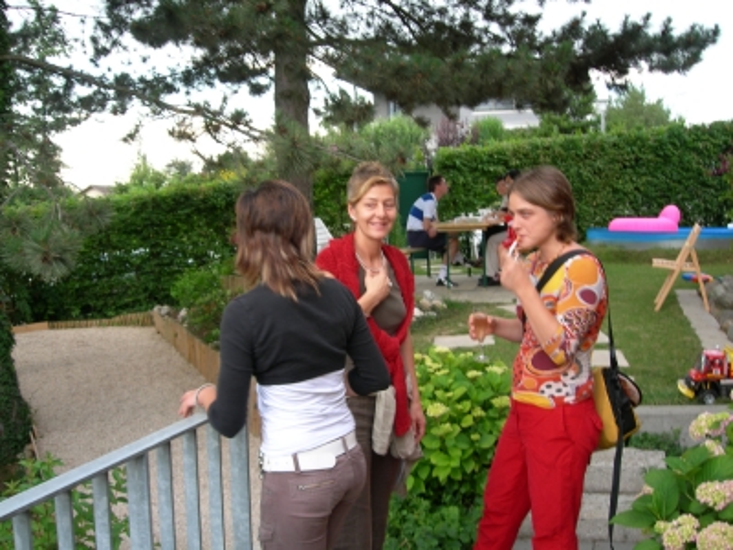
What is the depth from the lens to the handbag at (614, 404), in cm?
230.0
